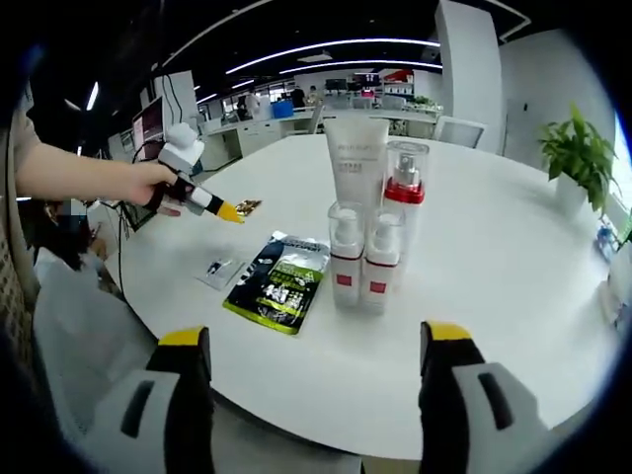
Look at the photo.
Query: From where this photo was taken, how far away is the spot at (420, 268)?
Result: Roughly 257 mm from the viewpoint.
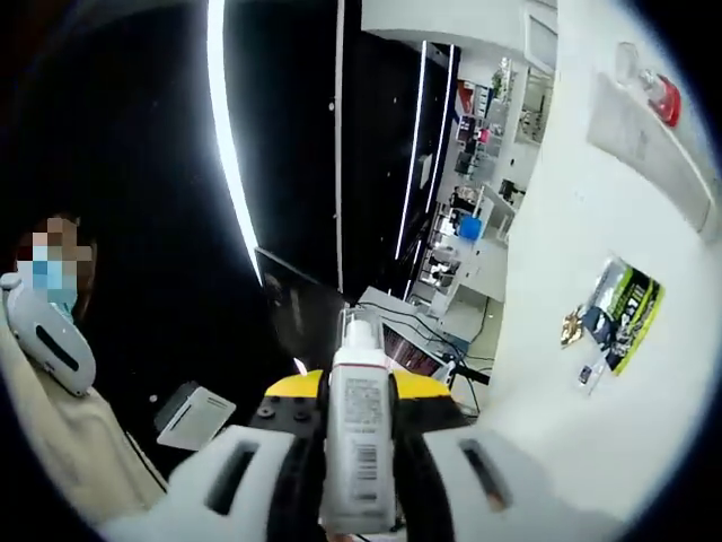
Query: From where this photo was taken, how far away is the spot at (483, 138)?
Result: Roughly 3606 mm from the viewpoint.
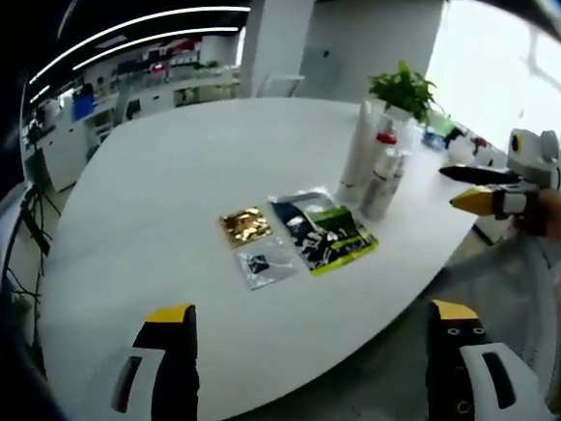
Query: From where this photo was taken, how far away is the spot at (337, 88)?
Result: Roughly 2584 mm from the viewpoint.
